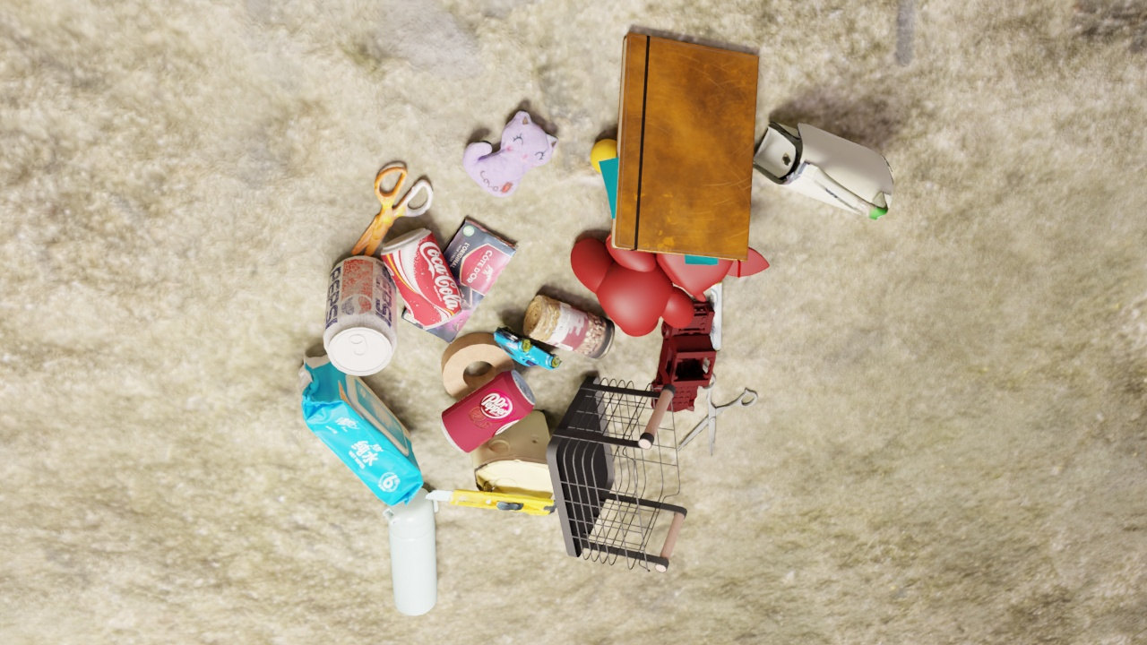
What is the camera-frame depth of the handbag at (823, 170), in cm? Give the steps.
Opposite edges: (757, 144), (892, 197)
Actual size across the line of sight ≈ 16.6 cm
Size in pixels = √((892 - 757)² + (197 - 144)²) = 145 px
Focal length ≈ 820 px
Depth = focal length × actual size / size in pixels = 820 × 16.6 / 145 = 93.9 cm
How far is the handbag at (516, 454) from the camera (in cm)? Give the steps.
Opposite edges: (536, 410), (536, 496)
Actual size across the line of sight ≈ 11.5 cm
Size in pixels = 496 - 410 = 86 px
Depth = focal length × actual size / size in pixels = 820 × 11.5 / 86 = 109.7 cm
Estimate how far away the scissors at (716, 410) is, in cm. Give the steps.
Opposite edges: (677, 449), (756, 391)
Actual size across the line of sight ≈ 14.3 cm
Size in pixels = √((756 - 677)² + (449 - 391)²) = 98 px
Depth = focal length × actual size / size in pixels = 820 × 14.3 / 98 = 119.7 cm
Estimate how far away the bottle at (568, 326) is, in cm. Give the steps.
Opposite edges: (525, 312), (612, 343)
Actual size across the line of sight ≈ 11.7 cm
Size in pixels = √((612 - 525)² + (343 - 312)²) = 92 px
Depth = focal length × actual size / size in pixels = 820 × 11.7 / 92 = 104.3 cm
